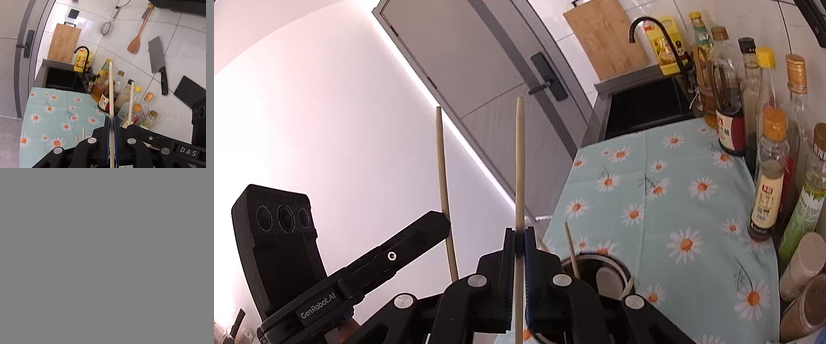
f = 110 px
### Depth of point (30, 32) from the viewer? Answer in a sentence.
The distance from the camera to point (30, 32) is 31.5 inches.

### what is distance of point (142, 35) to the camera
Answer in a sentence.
The range from the camera to point (142, 35) is 23.0 inches.

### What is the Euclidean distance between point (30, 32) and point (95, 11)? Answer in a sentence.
A string stretched from point (30, 32) to point (95, 11) would measure 26.2 inches.

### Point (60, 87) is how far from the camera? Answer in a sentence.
The camera is separated from point (60, 87) by 41.7 inches.

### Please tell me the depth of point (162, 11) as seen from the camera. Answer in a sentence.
The scene depth at point (162, 11) is 18.0 inches.

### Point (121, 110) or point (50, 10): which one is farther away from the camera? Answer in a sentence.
Between point (121, 110) and point (50, 10), the more distant from the lens is point (50, 10).

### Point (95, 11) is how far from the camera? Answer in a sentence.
The camera sees point (95, 11) at a depth of 36.3 inches.

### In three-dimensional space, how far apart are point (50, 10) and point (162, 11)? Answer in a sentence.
The segment joining point (50, 10) and point (162, 11) has a length of 36.9 inches.

